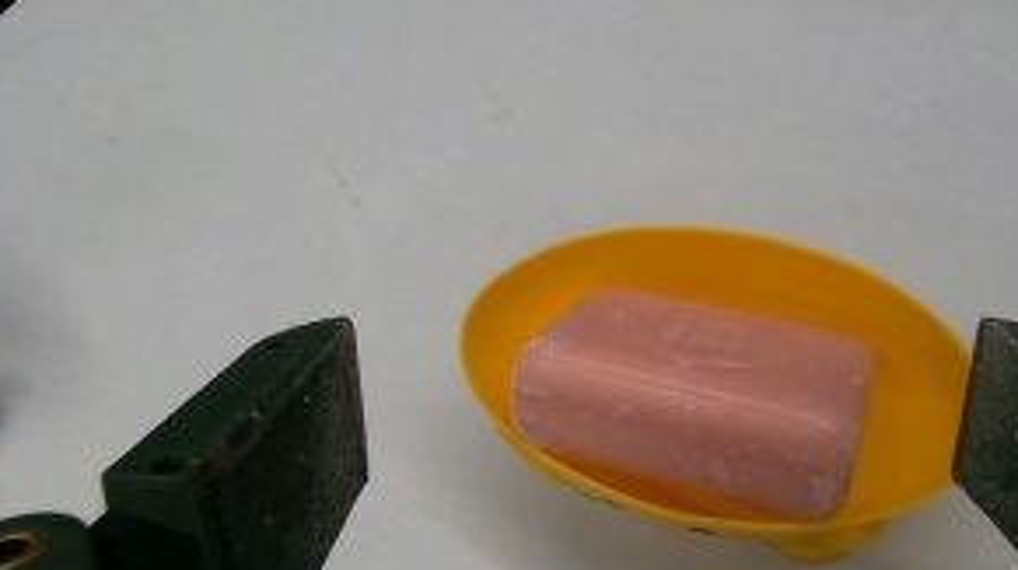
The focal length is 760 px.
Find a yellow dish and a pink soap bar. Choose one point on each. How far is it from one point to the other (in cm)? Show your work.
Yellow dish: pixel (715, 267), depth ≈ 20.4 cm
Pink soap bar: pixel (694, 393), depth ≈ 15.9 cm
Difference across the image ≈ 3.2 cm
Depth difference = 20.4 - 15.9 = 4.5 cm
Distance = √(difference across the image² + depth difference²) = √(3.2² + 4.5²) = 5.5 cm
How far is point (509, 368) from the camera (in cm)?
20.6
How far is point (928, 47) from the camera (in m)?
0.294
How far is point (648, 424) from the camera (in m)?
0.162
